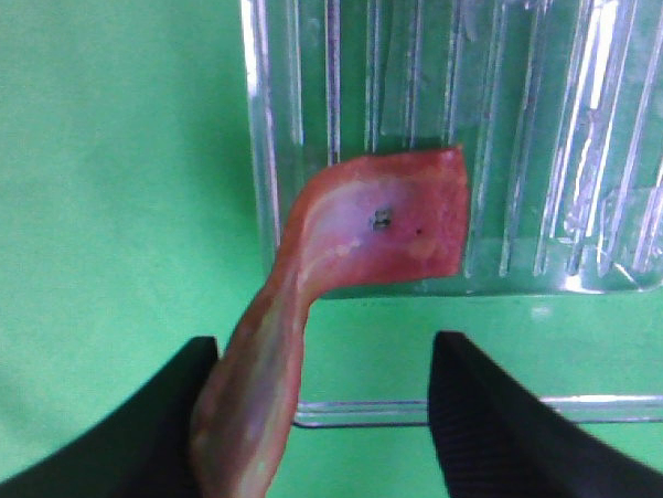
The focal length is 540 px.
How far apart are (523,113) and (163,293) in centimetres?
12.5

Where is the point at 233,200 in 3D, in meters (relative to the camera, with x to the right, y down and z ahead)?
(-0.030, -0.015, 0.166)

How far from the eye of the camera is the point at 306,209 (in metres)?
0.138

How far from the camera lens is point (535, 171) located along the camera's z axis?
0.536 feet

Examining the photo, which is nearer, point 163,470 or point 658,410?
point 163,470

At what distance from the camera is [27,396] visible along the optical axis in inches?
7.76

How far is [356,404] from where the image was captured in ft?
0.674

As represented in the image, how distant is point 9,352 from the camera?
18.8 centimetres

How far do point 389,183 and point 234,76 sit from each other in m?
0.053

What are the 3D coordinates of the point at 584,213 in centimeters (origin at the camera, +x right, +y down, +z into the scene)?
(7.8, -1.1, 17.1)

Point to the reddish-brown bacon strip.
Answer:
(305, 276)

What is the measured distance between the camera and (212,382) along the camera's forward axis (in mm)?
96

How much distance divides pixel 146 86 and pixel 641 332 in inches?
7.13

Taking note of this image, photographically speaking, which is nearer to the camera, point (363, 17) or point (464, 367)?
point (464, 367)

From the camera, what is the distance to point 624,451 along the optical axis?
0.722 feet

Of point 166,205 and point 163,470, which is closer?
point 163,470

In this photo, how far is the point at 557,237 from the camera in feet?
0.571

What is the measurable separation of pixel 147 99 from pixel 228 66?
2.5 cm
